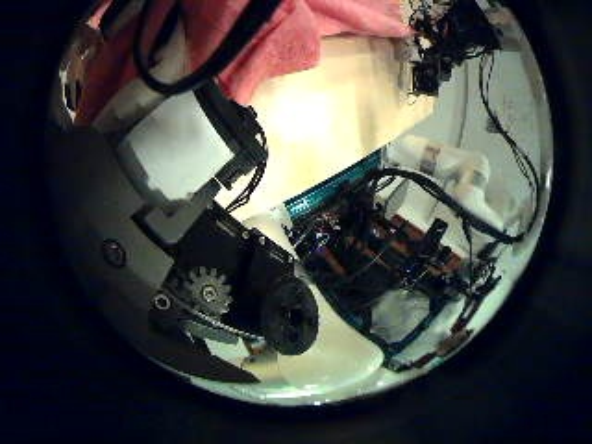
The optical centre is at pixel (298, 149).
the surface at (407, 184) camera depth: 43.5 in
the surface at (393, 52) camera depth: 9.1 in
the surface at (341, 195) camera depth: 13.9 in
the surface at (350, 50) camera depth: 7.3 in
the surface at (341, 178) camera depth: 13.6 in
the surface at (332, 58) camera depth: 6.9 in
